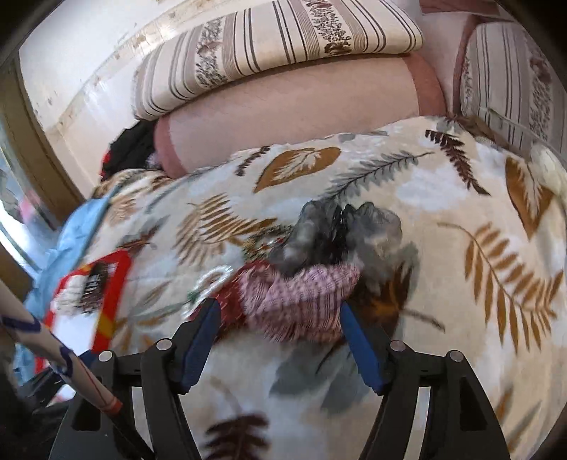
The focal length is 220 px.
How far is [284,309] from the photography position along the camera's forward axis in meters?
0.118

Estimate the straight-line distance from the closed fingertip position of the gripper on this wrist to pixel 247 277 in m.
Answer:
0.027

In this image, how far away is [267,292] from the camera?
0.402 feet

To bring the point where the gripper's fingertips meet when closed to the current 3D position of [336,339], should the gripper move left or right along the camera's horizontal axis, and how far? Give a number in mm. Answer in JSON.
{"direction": "right", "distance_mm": 43}

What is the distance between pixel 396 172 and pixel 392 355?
0.891 ft

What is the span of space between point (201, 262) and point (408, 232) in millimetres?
241

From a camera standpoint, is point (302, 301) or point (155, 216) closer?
point (302, 301)

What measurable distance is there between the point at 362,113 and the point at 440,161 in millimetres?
228

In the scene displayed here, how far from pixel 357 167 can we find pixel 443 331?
0.253 meters

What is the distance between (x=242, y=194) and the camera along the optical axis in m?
0.335

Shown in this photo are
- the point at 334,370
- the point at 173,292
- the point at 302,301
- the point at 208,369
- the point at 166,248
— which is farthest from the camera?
the point at 166,248

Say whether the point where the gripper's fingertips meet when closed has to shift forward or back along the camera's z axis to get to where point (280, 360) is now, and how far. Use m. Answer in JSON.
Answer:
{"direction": "forward", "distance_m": 0.028}

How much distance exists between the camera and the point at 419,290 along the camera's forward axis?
0.157m

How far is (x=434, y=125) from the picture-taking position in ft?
1.040

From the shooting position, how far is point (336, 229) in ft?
0.581

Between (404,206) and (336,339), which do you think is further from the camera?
(404,206)

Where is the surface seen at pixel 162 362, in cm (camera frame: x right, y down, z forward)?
(-4.2, 4.2, 6.1)

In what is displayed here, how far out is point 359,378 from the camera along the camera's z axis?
0.427 ft

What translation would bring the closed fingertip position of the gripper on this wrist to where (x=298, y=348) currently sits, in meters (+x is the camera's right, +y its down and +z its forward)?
(0.014, 0.047, 0.031)

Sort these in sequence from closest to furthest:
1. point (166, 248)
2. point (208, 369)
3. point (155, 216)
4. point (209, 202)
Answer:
1. point (208, 369)
2. point (166, 248)
3. point (209, 202)
4. point (155, 216)

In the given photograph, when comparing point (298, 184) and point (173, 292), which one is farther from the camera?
point (298, 184)

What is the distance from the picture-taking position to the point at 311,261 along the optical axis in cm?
18.0

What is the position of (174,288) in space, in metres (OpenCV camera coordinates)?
(-0.131, 0.054, 0.244)

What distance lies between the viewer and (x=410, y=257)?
0.590ft

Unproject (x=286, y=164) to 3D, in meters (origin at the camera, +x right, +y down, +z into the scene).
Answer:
(0.012, -0.139, 0.359)

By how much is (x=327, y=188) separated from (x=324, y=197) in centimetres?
2.2

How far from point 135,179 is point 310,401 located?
0.715 m
